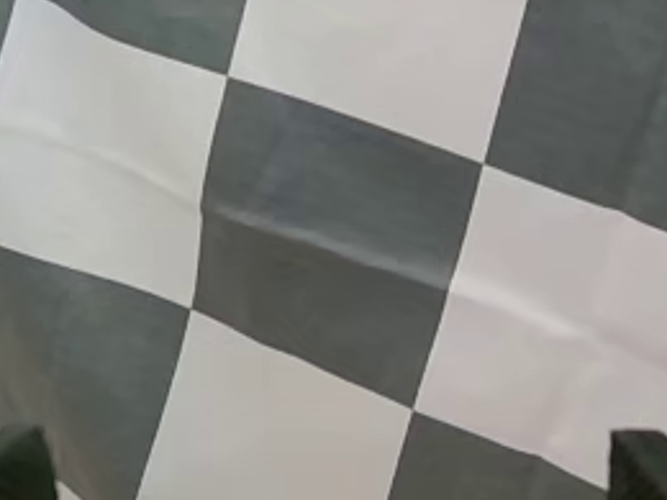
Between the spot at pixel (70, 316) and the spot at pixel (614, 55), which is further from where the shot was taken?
the spot at pixel (70, 316)
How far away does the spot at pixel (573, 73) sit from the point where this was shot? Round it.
47 cm
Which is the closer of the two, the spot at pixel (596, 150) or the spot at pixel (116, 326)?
the spot at pixel (596, 150)
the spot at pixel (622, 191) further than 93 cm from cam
no
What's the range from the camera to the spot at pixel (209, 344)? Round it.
63 cm
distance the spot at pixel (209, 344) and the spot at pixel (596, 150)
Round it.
27 cm
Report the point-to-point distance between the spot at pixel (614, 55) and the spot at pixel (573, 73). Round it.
2 cm
